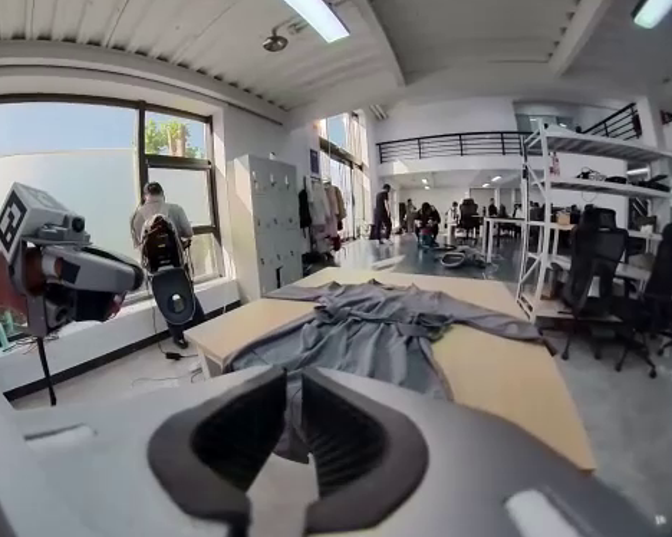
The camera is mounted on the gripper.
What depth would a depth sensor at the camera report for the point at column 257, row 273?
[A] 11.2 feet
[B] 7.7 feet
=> [B] 7.7 feet
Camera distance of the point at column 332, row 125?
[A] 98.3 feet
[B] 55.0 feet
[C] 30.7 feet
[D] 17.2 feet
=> [D] 17.2 feet
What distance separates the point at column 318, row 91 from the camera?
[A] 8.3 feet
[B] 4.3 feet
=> [A] 8.3 feet
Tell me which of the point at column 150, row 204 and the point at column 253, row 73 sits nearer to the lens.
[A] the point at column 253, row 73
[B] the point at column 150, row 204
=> [B] the point at column 150, row 204
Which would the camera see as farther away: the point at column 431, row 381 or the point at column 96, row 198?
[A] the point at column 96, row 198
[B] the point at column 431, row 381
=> [A] the point at column 96, row 198
